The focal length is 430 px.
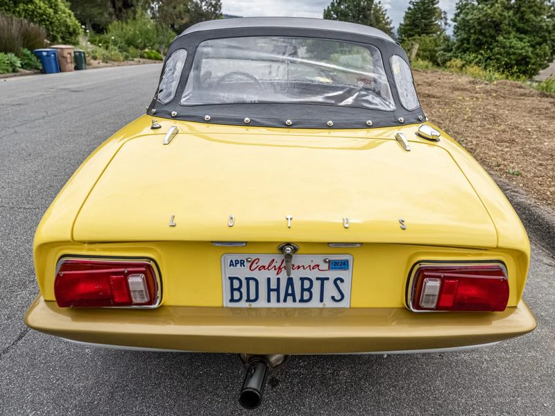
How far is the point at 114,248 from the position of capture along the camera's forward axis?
4.80ft

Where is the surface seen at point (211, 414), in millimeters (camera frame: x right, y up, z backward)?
(-278, -873, -1821)

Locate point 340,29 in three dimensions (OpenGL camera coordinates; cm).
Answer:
(38, 108, -258)

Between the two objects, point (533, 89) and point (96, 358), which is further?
point (533, 89)

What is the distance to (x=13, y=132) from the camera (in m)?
6.34

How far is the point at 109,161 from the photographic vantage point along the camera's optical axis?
6.14ft

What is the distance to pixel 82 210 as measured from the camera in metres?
1.53

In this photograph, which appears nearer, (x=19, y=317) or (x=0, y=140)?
(x=19, y=317)

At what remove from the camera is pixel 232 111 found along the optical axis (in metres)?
2.26

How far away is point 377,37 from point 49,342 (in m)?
2.47

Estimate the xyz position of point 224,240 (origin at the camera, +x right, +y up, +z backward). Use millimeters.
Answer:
(-170, -104, -1390)

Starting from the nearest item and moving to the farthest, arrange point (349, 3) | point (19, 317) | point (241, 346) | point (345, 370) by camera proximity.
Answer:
1. point (241, 346)
2. point (345, 370)
3. point (19, 317)
4. point (349, 3)

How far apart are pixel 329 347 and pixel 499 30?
23659 millimetres

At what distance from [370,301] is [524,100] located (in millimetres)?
8694

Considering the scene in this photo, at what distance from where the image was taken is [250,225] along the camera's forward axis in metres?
1.40

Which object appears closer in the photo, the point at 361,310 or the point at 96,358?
the point at 361,310

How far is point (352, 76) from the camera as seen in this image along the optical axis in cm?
251

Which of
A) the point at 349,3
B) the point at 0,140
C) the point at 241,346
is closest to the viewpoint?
the point at 241,346

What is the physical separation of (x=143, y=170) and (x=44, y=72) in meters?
16.8

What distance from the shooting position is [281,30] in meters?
2.52

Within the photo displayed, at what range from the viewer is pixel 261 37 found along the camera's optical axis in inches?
98.8

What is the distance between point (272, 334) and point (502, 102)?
847 centimetres

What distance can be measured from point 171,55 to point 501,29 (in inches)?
892
